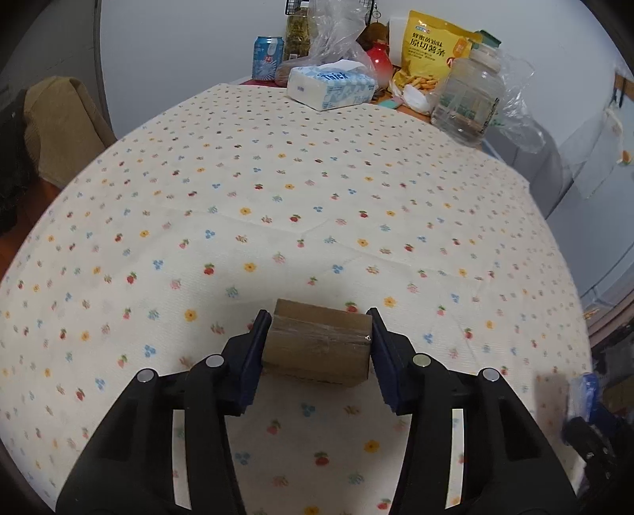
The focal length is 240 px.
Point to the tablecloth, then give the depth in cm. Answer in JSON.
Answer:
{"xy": [277, 190], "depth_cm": 19.7}

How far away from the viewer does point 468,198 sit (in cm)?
25.2

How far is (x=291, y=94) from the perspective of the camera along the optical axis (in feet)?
1.147

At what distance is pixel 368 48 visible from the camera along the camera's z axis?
0.456 m

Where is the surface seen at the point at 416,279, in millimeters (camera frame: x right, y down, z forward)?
(71, 18, 163)

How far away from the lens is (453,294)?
160 millimetres

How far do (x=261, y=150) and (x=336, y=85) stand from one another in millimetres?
185

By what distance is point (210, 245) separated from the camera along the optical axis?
153mm

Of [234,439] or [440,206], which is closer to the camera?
[234,439]

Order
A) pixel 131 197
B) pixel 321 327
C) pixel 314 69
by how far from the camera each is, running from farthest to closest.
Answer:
pixel 314 69
pixel 131 197
pixel 321 327

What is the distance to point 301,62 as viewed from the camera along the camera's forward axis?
0.388 m

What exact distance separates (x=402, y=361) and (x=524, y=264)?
241mm

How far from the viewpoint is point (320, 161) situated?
0.237 m

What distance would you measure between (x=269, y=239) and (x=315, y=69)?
12.58 inches

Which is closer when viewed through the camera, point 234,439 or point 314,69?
point 234,439

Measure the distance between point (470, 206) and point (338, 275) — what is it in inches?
7.81

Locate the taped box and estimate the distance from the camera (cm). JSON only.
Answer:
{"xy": [319, 341], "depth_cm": 9.8}

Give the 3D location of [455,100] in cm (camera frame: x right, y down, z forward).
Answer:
(26.8, -29.7, 34.6)

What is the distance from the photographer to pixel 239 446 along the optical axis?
8.5cm
